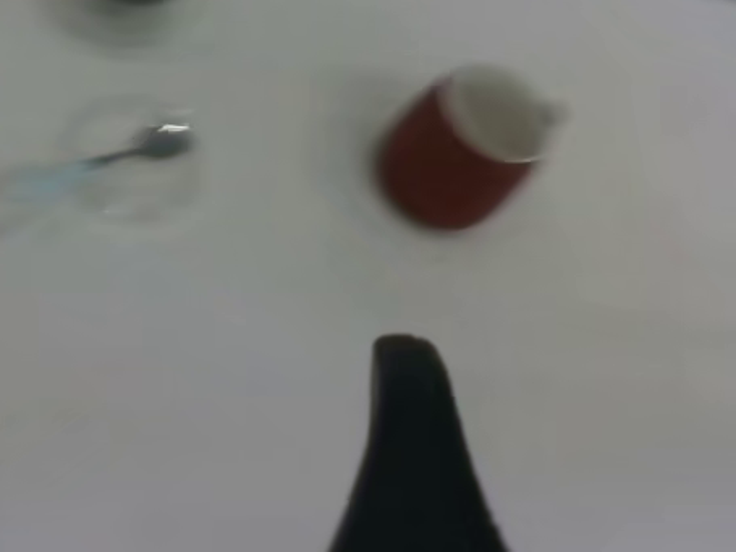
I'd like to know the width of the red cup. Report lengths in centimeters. 8.0
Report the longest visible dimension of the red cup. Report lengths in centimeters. 11.4
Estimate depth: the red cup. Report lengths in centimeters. 58.8
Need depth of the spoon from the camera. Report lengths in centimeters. 60.7
